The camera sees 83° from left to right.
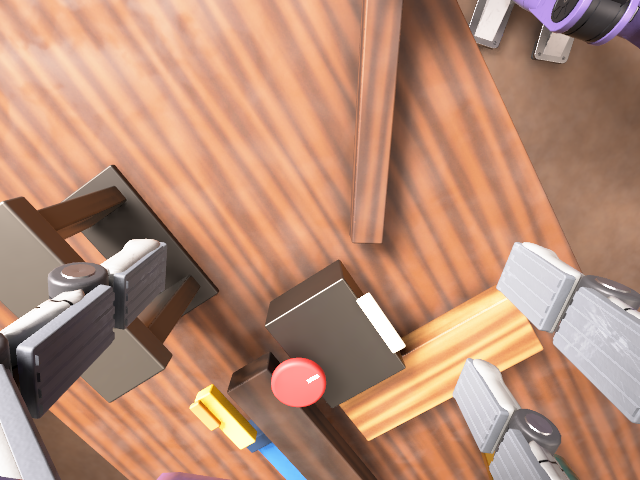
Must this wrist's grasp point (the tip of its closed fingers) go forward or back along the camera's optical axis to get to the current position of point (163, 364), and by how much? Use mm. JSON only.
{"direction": "forward", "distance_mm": 117}

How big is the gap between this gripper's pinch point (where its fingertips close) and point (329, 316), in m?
0.203

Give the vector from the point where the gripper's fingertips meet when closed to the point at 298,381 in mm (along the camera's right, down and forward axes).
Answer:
(-23, 109, 189)

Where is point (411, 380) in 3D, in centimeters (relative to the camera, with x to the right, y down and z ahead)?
(9.9, 15.2, 39.1)

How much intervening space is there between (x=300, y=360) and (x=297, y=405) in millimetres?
48

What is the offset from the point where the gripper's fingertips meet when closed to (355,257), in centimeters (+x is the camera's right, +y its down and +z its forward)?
(3.4, -0.4, 23.2)

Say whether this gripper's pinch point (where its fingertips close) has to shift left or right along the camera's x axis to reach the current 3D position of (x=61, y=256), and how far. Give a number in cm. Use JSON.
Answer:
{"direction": "left", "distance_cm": 17.2}

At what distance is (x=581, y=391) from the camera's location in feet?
1.442

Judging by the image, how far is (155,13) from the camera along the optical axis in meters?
0.304

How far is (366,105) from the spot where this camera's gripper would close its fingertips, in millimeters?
213

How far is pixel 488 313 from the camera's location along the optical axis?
1.208ft

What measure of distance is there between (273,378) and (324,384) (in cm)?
4.8

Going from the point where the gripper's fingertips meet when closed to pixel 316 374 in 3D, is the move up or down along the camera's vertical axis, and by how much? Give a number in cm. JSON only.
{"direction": "down", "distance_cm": 10.2}

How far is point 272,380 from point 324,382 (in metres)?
0.048

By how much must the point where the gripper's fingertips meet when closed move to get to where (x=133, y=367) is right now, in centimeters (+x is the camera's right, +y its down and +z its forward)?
(-13.7, 7.0, 11.4)

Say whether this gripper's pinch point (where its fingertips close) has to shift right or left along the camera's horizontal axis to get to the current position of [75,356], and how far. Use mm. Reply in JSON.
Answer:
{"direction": "left", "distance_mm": 65}

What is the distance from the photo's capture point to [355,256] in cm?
37.7

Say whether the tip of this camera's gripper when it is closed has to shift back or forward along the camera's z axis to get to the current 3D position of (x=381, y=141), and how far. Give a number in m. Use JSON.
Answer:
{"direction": "forward", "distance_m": 0.169}

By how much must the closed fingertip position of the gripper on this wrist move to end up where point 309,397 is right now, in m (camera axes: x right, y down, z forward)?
(-0.013, 0.127, 0.195)

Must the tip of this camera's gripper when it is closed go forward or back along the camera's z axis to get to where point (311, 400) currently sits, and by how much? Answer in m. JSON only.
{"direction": "forward", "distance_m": 0.197}
